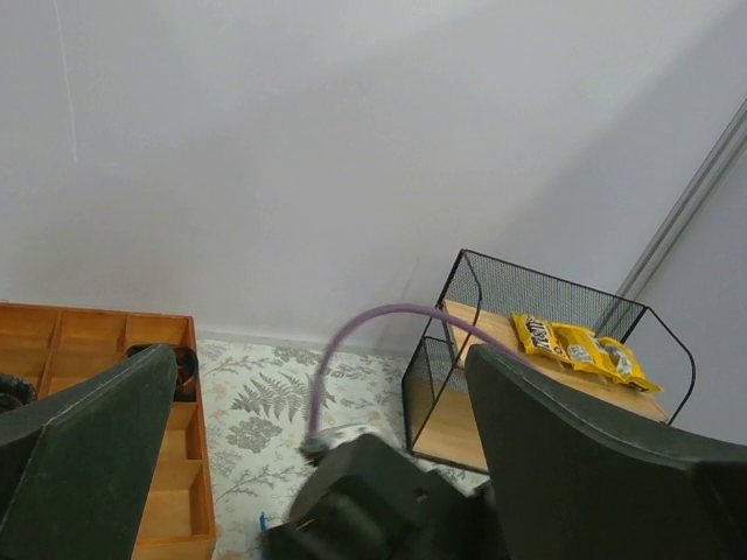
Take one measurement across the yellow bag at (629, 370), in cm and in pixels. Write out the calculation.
True size ~ 9.7 cm
Edge pixels: (602, 337), (646, 391)
Apparent size = sqrt((646 - 602)**2 + (391 - 337)**2) = 70 px
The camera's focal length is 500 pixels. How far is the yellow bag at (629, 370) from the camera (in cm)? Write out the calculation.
Distance from the camera = focal length * true size / apparent size = 500 * 9.7 / 70 = 69.3 cm
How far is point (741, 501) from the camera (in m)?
0.053
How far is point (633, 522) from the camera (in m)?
0.071
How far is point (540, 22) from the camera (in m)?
0.653
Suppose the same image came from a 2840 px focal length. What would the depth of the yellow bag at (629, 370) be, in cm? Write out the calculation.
Distance from the camera = focal length * true size / apparent size = 2840 * 9.7 / 70 = 393.5 cm
